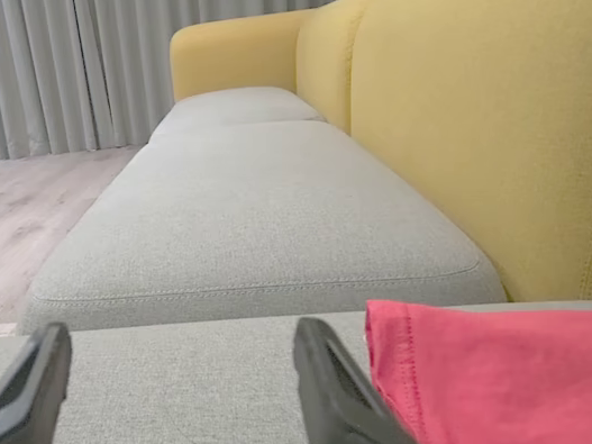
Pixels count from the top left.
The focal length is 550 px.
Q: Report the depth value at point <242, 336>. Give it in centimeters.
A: 40.9 cm.
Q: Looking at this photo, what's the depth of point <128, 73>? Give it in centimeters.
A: 350.7 cm.
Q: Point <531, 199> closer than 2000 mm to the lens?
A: Yep.
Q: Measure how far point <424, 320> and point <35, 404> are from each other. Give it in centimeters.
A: 20.4 cm.
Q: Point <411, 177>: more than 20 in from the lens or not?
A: Yep.
